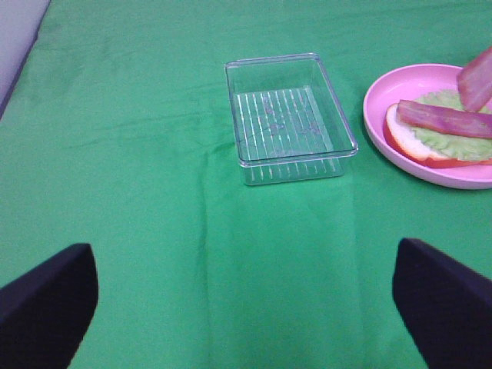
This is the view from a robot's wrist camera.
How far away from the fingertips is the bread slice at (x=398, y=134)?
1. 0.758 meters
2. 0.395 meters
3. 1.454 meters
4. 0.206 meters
2.
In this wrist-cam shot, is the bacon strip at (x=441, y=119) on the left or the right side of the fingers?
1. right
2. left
1.
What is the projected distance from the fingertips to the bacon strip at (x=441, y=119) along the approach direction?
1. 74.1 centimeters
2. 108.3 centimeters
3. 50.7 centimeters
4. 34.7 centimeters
4.
